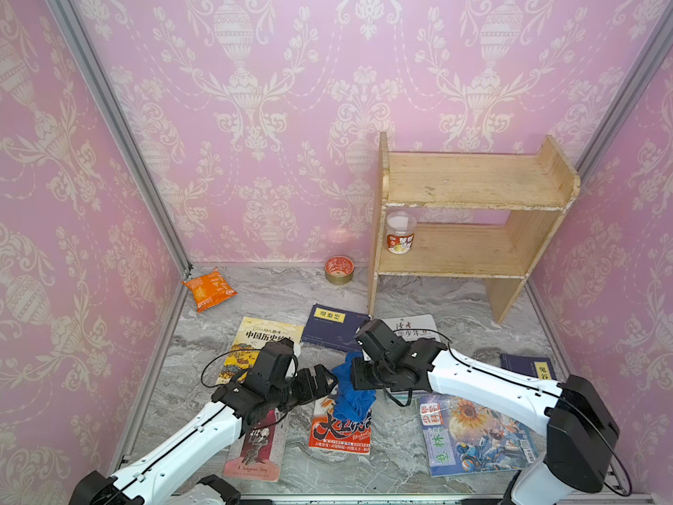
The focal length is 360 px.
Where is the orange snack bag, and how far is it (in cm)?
(209, 291), 111.2 cm
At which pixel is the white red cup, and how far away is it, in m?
(401, 226), 0.945 m
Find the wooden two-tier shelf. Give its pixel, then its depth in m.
(535, 190), 0.788 m
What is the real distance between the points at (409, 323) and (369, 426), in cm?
34.4
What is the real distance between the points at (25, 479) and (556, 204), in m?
1.151
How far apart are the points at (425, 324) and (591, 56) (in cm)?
73.6
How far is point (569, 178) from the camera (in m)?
0.737
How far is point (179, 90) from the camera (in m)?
0.850
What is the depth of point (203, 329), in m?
1.073
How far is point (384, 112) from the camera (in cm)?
88.0
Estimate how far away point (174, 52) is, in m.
0.793
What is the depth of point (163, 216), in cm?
109.2
